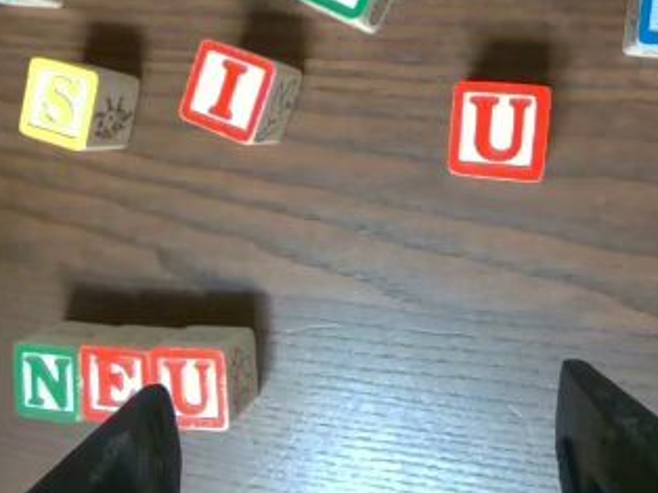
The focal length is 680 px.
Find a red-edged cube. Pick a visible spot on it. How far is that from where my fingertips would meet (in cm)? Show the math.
Where the fingertips would meet: at (346, 431), depth ≈ 9.5 cm
Red-edged cube: at (501, 110), depth ≈ 21.5 cm
Ahead = object depth − fingertip depth = 21.5 − 9.5 = 12.0 cm
Right of the fingertips ≈ 4.9 cm
Down from the fingertips ≈ -5.7 cm
Distance = √(ahead² + right² + down²) = √(12.0² + 4.9² + (-5.7)²) = 14.2 cm
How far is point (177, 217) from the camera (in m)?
0.28
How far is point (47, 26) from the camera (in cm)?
28.7
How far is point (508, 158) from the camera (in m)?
0.21
